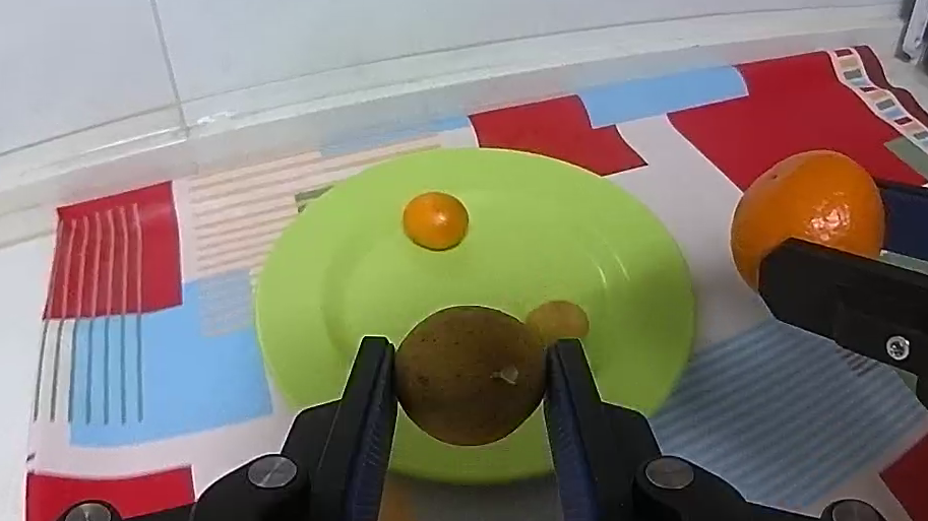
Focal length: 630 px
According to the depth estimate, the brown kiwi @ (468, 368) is 10.5cm from the camera.
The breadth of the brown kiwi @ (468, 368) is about 2.7cm.
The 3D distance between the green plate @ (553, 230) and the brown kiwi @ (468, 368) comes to 24.8cm.
